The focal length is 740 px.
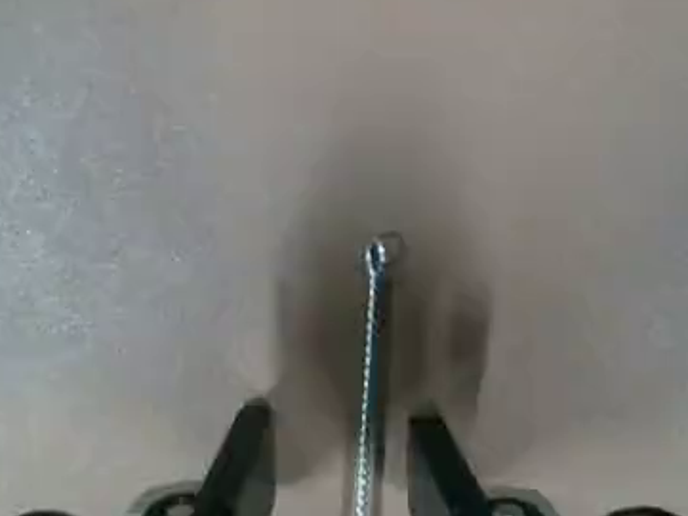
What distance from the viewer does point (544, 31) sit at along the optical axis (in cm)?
12.6

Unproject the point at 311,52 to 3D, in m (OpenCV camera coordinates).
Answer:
(-0.006, -0.038, 0.133)

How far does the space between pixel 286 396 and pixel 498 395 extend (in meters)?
0.04

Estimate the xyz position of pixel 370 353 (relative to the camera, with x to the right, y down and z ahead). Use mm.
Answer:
(6, 19, 150)

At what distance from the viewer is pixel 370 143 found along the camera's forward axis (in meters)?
0.14

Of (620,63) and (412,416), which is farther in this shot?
(412,416)

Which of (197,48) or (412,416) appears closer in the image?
(197,48)

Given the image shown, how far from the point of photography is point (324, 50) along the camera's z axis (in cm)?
13.2

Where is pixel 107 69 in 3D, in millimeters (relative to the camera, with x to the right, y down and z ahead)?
(-44, -36, 139)

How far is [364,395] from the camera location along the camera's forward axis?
0.15 metres

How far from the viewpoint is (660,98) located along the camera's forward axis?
0.418 ft

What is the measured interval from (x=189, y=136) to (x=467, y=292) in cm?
6.2

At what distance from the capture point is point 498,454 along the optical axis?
0.16 m

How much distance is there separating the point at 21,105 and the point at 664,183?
0.12m

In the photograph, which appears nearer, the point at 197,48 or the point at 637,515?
the point at 637,515

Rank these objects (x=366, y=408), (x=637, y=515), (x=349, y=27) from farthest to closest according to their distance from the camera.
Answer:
(x=366, y=408), (x=349, y=27), (x=637, y=515)

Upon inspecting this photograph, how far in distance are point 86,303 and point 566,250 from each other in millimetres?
97

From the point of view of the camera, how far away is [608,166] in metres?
0.13

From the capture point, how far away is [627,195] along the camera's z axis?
13.4 cm

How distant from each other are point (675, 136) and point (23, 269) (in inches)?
5.14

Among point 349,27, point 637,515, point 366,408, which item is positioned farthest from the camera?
point 366,408

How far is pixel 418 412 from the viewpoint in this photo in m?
0.15

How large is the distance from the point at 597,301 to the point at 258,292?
6.7 cm
